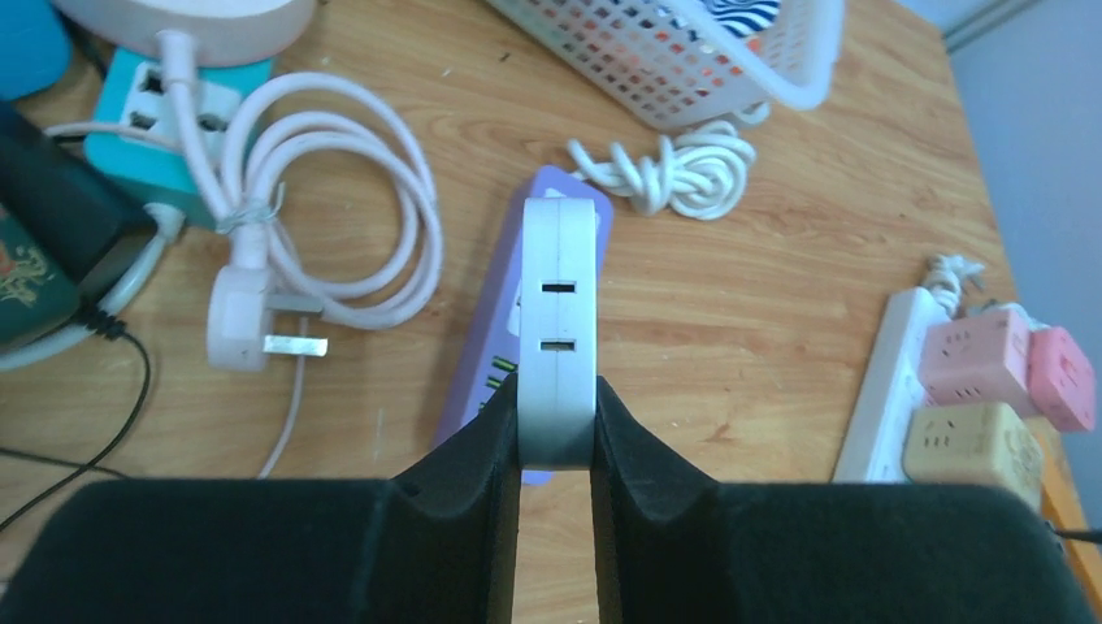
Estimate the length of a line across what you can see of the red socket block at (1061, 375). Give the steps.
Actual span ≈ 7.4 cm
Opposite edges: (1061, 328), (1061, 430)
Span in the image = 430 − 328 = 102 px
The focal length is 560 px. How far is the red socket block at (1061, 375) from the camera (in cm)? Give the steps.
Depth = focal length × actual span ÷ span in the image = 560 × 7.4 ÷ 102 = 40.6 cm
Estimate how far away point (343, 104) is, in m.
0.275
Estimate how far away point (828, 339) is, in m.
0.429
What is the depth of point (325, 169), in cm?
26.3
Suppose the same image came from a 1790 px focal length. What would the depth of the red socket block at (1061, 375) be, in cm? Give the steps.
Depth = focal length × actual span ÷ span in the image = 1790 × 7.4 ÷ 102 = 129.9 cm
